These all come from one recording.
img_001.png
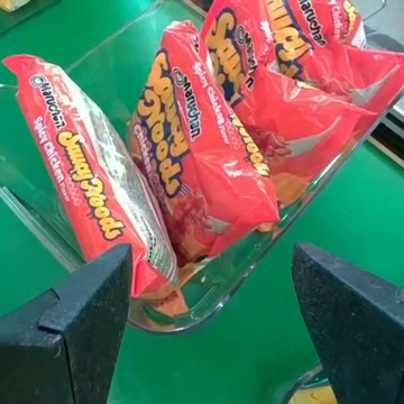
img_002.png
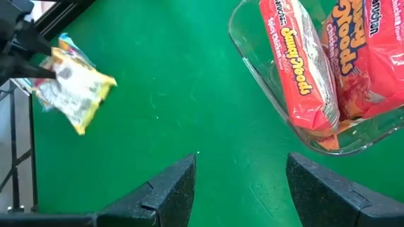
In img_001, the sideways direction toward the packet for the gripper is left.
